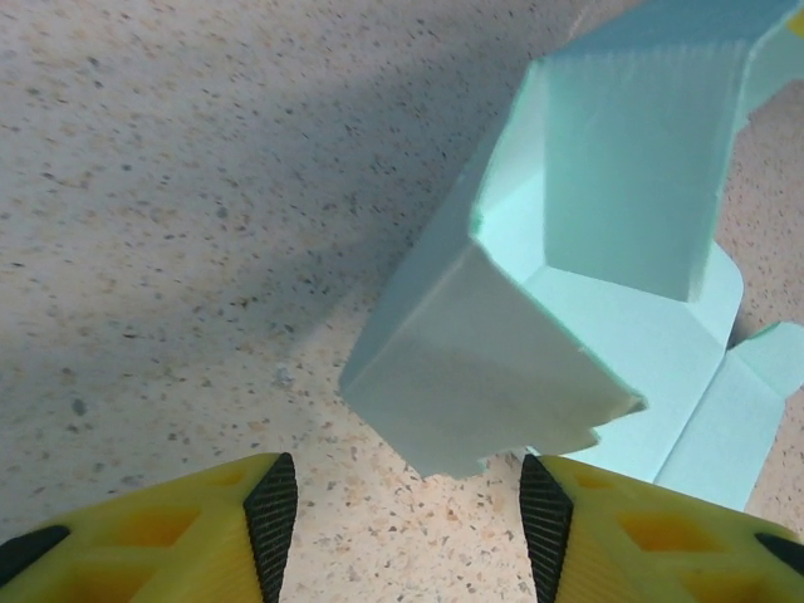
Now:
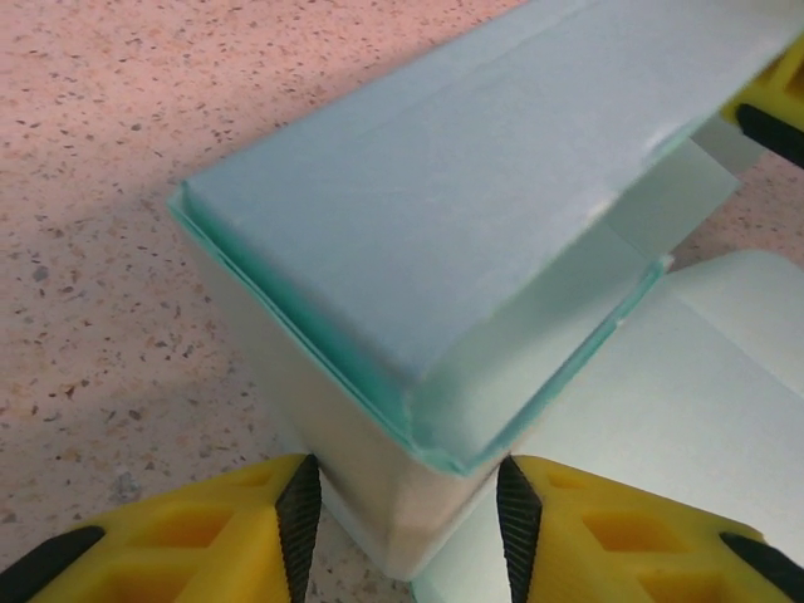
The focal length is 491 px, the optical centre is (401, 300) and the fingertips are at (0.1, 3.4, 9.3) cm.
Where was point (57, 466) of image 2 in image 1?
[237, 354]
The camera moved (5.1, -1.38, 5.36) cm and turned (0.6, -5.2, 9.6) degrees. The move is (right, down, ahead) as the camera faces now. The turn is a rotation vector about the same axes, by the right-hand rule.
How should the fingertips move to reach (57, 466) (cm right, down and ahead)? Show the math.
Same point in image 1: (237, 354)
Lens distortion: small
Corrected for the turn = (237, 354) rotated by (-0.6, 5.2, -9.6) degrees = (296, 380)
Parallax in x = 296 - 57 = 239 px
Pixels from centre = 296 - 401 = -105 px
Depth = (focal length * move right - pixels from centre * move ahead) / parallax = (491 * 5.1 - (-105) * 5.36) / 239 = (2504.1 - (-562.8)) / 239 = 3066.9 / 239 = 12.8 cm
Right of the camera: about -9.1 cm
Down from the camera: about 4.4 cm
From the fingertips = (right, down, depth) - fingertips = (-9.1, 4.4, 12.8) - (0.1, 3.4, 9.3) = (-9.2, 1.0, 3.5) cm
Between the fingers? no
